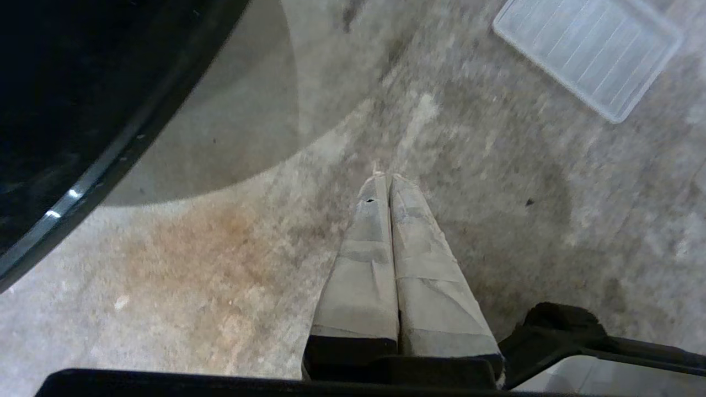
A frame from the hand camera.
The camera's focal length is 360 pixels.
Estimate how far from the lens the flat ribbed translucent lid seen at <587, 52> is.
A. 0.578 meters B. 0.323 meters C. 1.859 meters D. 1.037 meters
A.
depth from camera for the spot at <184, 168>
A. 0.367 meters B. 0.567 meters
B.
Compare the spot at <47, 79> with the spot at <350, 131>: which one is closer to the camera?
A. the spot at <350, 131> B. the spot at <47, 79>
B.
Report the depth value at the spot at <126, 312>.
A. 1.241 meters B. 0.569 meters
B.
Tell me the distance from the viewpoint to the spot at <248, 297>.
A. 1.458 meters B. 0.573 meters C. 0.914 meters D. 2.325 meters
B.
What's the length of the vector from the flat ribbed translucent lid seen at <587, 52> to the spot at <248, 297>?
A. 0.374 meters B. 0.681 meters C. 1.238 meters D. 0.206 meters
B.
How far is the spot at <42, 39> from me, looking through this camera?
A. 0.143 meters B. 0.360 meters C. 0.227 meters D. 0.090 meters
A.
